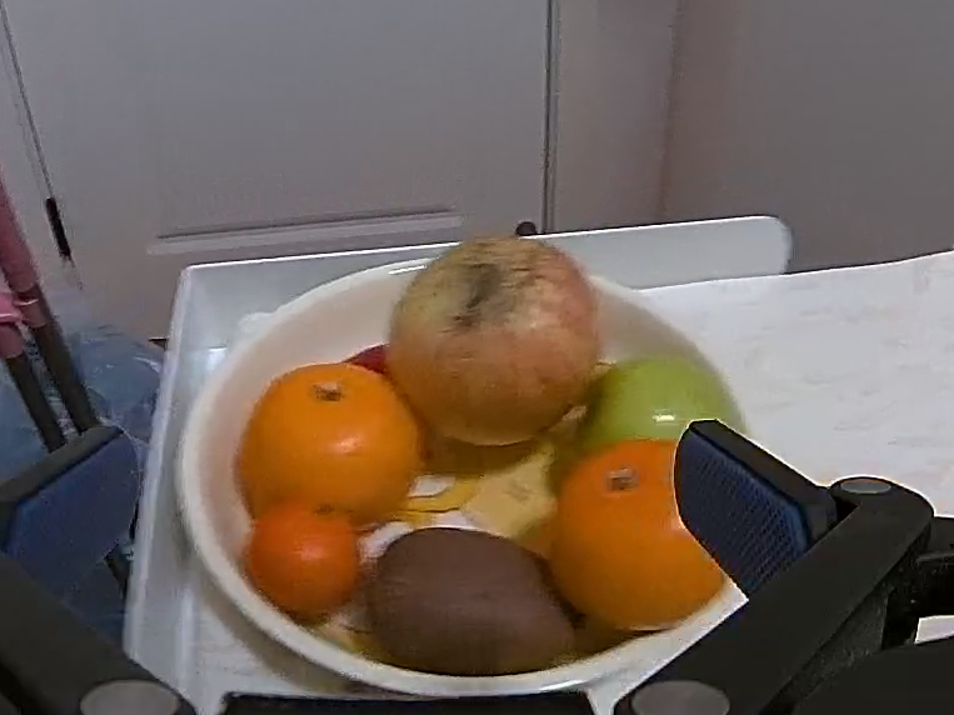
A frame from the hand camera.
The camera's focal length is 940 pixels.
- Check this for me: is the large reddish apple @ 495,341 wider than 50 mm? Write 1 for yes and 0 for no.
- 1
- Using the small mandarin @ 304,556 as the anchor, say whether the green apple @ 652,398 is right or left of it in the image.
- right
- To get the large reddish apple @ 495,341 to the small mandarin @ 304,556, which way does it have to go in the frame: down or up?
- down
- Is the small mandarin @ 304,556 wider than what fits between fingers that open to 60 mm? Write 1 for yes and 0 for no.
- 0
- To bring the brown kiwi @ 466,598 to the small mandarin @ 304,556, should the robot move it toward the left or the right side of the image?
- left
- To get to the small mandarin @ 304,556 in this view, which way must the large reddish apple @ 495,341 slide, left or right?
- left
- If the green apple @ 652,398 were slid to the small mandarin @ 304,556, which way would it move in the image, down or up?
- down
